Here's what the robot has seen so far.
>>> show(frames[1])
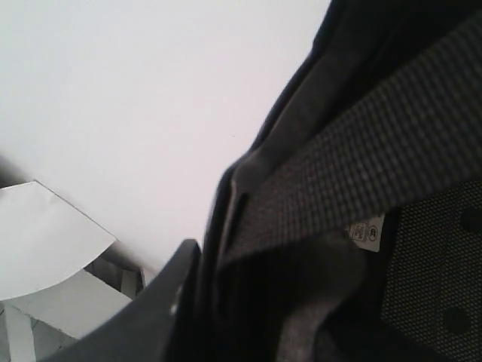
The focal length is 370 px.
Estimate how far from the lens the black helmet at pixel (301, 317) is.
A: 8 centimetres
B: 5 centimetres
A
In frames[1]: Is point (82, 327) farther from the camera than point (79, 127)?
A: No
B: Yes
B
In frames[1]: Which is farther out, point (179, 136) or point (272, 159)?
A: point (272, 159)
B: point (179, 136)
B
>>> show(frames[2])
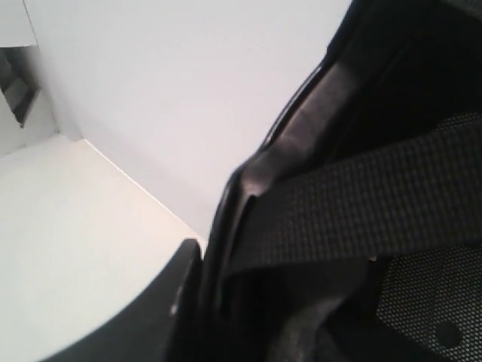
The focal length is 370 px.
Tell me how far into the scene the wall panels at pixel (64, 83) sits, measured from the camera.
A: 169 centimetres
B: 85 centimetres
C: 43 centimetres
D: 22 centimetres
A
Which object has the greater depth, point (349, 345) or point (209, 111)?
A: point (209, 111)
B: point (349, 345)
A
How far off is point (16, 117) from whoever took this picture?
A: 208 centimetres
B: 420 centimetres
A
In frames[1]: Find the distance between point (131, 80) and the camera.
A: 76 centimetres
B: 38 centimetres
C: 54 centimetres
A
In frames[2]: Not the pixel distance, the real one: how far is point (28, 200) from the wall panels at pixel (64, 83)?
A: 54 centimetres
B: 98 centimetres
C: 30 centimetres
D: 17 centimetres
A
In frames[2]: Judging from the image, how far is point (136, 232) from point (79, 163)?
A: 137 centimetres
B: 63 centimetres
B
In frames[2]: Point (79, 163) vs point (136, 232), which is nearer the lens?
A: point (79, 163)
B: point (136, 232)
B
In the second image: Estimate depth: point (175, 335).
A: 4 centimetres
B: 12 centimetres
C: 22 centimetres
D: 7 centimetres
D
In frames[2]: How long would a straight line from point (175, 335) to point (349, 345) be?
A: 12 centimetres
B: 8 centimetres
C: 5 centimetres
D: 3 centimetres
D
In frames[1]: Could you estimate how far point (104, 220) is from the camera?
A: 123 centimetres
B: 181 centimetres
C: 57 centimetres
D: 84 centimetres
B
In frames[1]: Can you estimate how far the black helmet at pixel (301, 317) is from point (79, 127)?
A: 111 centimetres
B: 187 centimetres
A
